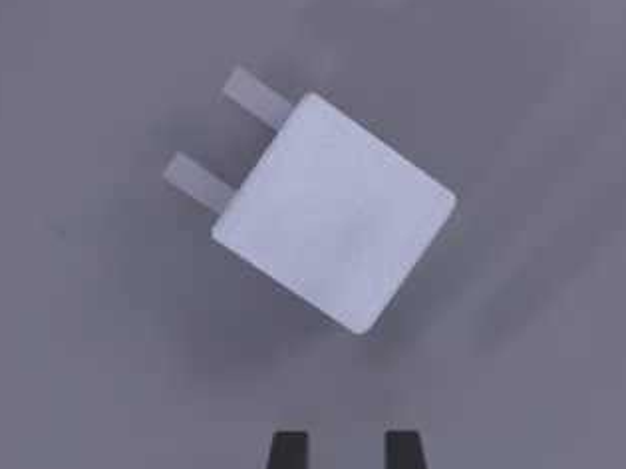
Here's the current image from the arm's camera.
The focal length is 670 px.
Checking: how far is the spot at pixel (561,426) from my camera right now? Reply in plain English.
The z-distance from the camera to the spot at pixel (561,426) is 0.167 m.
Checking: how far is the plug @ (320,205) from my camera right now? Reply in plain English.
The z-distance from the camera to the plug @ (320,205) is 0.137 m.
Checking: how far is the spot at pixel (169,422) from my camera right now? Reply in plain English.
The z-distance from the camera to the spot at pixel (169,422) is 0.165 m.
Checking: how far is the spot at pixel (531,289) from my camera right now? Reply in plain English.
The z-distance from the camera to the spot at pixel (531,289) is 0.164 m.
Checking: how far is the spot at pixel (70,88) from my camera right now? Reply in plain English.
The z-distance from the camera to the spot at pixel (70,88) is 0.158 m.
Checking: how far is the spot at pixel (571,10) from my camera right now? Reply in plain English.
The z-distance from the camera to the spot at pixel (571,10) is 0.159 m.
